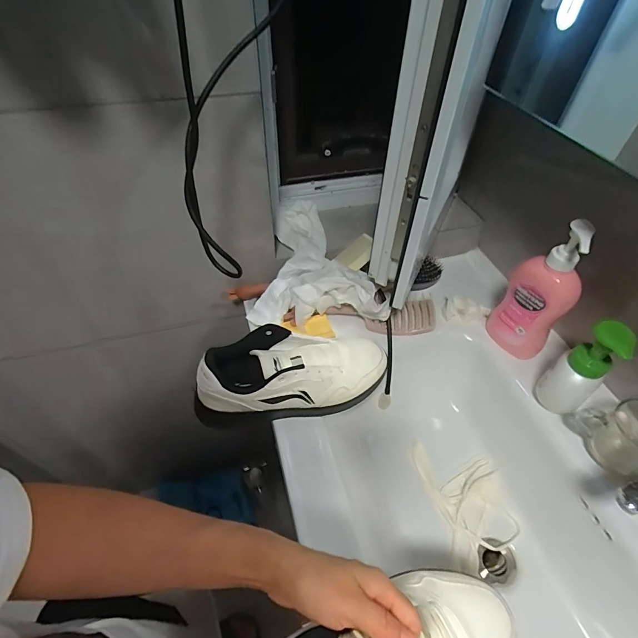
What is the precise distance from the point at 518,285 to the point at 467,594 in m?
0.40

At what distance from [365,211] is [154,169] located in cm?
40.3

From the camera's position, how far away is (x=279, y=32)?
0.49 meters

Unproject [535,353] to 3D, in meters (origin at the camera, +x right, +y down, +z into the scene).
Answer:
(0.344, 0.054, 0.595)

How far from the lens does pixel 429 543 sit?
0.55 meters

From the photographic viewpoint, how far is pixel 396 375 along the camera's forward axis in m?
0.67

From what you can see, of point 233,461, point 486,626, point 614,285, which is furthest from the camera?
point 233,461

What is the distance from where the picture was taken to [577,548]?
1.845 ft

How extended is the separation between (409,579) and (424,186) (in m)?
0.43

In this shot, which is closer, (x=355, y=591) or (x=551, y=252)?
(x=355, y=591)

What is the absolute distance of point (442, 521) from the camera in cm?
56.1

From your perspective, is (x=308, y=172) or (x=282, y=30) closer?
(x=282, y=30)

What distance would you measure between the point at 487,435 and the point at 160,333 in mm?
626

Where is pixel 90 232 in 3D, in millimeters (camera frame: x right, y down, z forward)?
(-342, -129, 561)

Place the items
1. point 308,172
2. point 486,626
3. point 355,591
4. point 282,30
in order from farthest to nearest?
point 308,172 → point 282,30 → point 486,626 → point 355,591

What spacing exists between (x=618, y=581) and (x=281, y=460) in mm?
501

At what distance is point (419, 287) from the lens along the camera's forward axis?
704 millimetres

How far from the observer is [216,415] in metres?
0.50

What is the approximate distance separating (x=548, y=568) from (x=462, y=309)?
1.370 feet

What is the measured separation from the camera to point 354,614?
0.26 meters

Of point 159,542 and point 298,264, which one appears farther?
point 298,264

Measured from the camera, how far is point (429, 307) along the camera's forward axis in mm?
651

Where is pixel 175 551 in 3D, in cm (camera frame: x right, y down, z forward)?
(-10.6, 17.1, 27.5)
